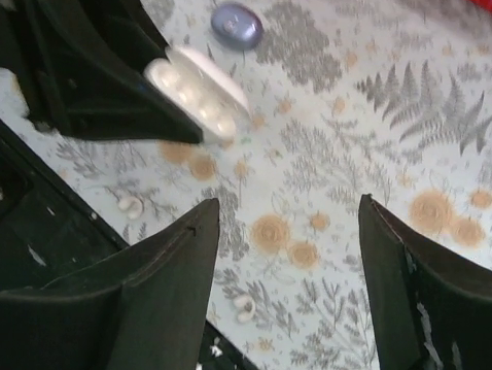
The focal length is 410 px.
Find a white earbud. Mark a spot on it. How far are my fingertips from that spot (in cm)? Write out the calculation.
Where the fingertips would meet: at (288, 208), depth: about 14.9 cm
White earbud: at (245, 303), depth: about 42.0 cm
Forward = object depth - fingertip depth = 42.0 - 14.9 = 27.1 cm
Right of the fingertips: about -4.8 cm
Down from the fingertips: about 13.4 cm
Total distance = sqrt(forward^2 + right^2 + down^2) = sqrt(27.1^2 + (-4.8)^2 + 13.4^2) = 30.6 cm
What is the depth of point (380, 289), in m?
0.115
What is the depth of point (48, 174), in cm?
47.1
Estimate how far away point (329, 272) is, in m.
0.421
